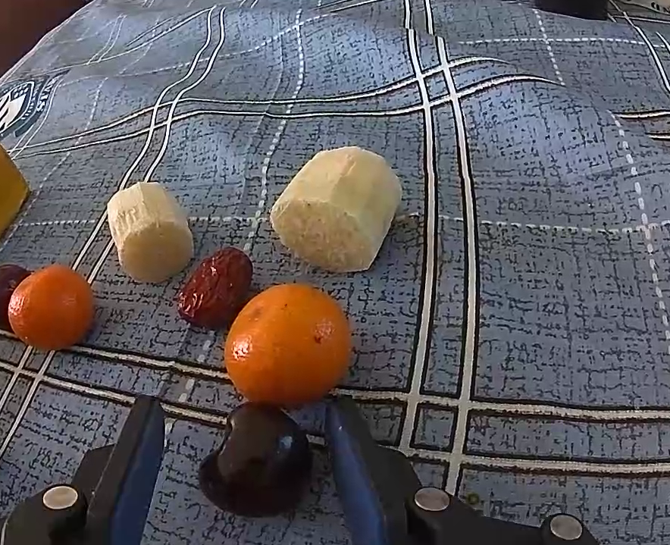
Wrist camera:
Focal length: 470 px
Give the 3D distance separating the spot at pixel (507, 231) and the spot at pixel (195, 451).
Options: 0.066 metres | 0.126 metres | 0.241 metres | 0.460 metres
0.126 metres

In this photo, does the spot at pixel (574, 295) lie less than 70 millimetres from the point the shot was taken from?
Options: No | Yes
No

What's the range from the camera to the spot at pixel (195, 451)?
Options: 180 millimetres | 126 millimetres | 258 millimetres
126 millimetres

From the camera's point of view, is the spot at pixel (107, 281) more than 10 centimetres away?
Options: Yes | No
Yes

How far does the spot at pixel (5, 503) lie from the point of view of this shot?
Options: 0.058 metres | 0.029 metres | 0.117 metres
0.117 metres

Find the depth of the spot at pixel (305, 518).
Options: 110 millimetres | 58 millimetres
110 millimetres

